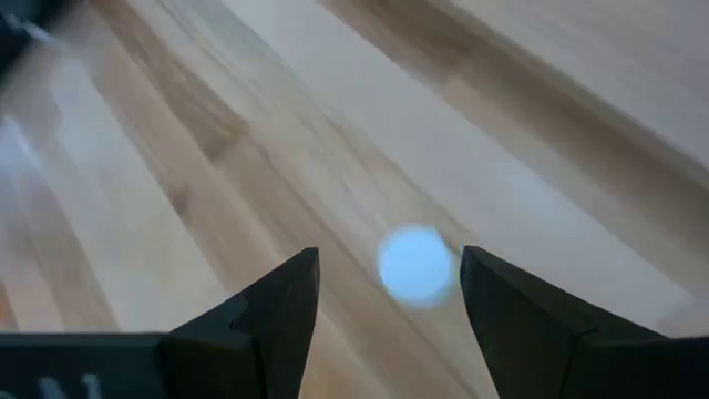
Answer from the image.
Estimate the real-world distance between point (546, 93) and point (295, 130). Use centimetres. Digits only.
14.5

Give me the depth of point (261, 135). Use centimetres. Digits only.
24.1

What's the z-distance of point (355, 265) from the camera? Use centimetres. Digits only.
20.0

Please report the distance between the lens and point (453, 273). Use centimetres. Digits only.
18.0

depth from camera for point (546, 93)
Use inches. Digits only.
7.1

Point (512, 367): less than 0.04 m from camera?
nope

